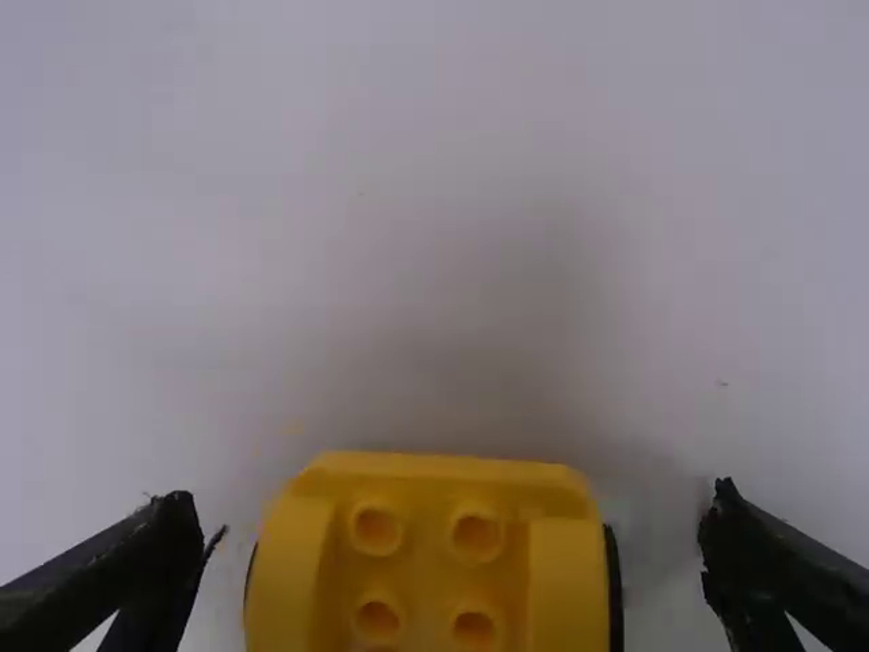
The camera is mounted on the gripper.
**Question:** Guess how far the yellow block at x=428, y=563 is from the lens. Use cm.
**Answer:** 8.6

